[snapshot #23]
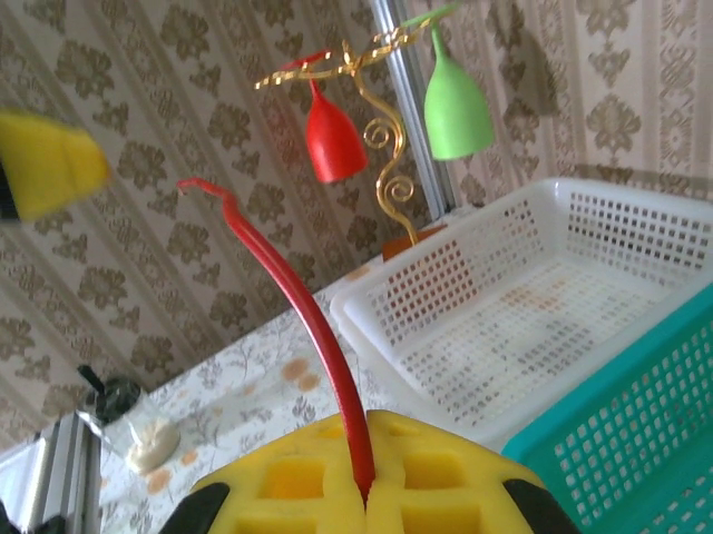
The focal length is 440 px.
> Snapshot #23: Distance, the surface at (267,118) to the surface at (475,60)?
33.3 cm
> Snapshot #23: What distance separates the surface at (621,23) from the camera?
44.9 cm
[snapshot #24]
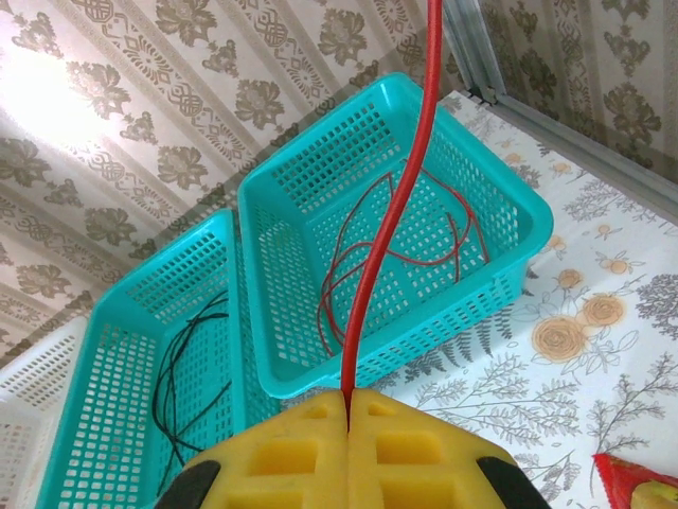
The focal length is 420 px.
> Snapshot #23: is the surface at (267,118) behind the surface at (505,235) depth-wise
yes
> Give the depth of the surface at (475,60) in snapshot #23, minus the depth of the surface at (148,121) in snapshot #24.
11.1 cm
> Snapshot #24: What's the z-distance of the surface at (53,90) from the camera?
48.1 cm
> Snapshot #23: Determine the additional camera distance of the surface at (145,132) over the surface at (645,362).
31.8 cm
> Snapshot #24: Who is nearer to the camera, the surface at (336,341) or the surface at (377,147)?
the surface at (336,341)
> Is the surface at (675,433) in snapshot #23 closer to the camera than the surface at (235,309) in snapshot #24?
yes
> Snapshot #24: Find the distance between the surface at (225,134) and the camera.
57.2 cm
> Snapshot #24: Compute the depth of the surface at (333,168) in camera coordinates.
58.0 cm
